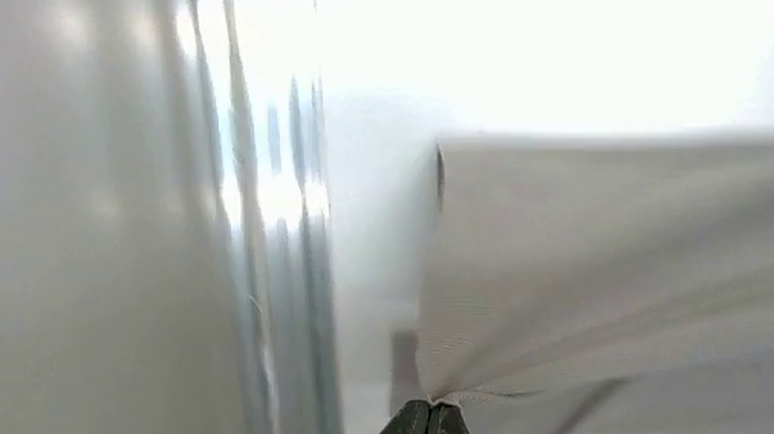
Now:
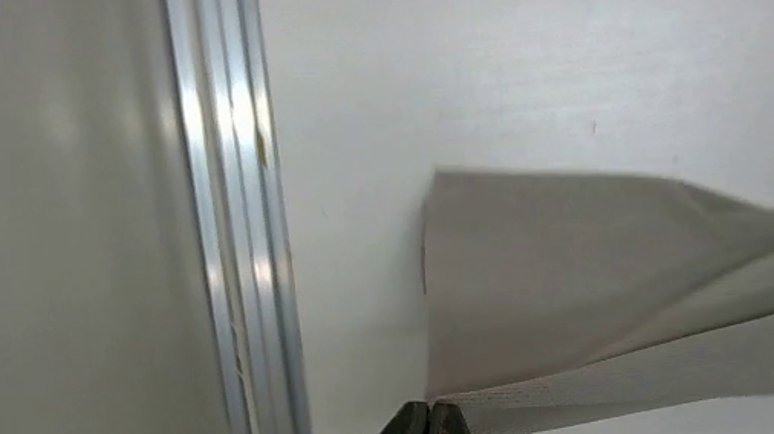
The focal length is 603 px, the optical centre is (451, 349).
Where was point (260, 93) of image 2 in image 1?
out of view
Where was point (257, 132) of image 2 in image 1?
out of view
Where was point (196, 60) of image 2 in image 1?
out of view
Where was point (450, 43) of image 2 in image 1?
out of view
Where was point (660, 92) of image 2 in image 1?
out of view
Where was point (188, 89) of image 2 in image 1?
out of view
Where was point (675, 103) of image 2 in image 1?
out of view
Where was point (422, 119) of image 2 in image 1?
out of view
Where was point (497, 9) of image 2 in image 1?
out of view
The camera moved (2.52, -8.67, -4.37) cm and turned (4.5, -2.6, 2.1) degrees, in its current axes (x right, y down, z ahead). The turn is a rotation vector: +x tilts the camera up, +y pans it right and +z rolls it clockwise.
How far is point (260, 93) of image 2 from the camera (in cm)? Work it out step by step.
Match in image 1: out of view, so can't triangulate
Depth by eye ≈ 28.4 cm
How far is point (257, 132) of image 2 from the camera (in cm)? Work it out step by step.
Match in image 1: out of view, so can't triangulate
Depth by eye ≈ 28.8 cm
